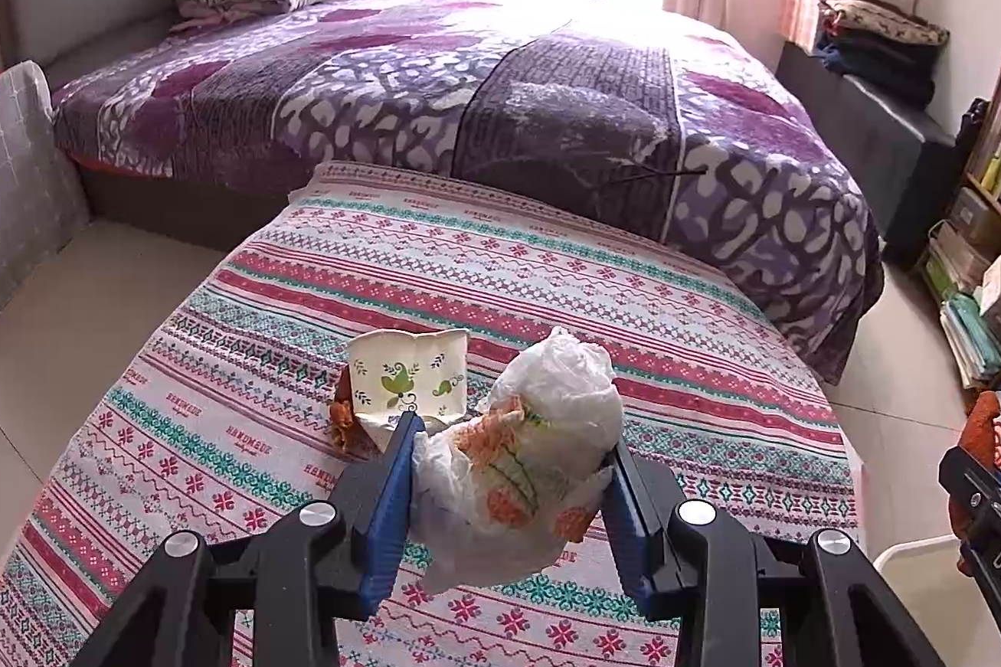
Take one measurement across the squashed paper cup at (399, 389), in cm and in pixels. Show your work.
True span ≈ 7.5 cm
Edge pixels: (352, 389), (466, 389)
Span in pixels = 466 - 352 = 114 px
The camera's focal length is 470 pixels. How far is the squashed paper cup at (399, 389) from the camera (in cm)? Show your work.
Distance from the camera = focal length · true span / span in pixels = 470 · 7.5 / 114 = 30.9 cm
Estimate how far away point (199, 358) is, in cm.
32.9
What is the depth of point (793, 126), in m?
0.596
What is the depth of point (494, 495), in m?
0.092
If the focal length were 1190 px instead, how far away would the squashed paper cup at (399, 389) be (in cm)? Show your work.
Distance from the camera = focal length · true span / span in pixels = 1190 · 7.5 / 114 = 78.3 cm
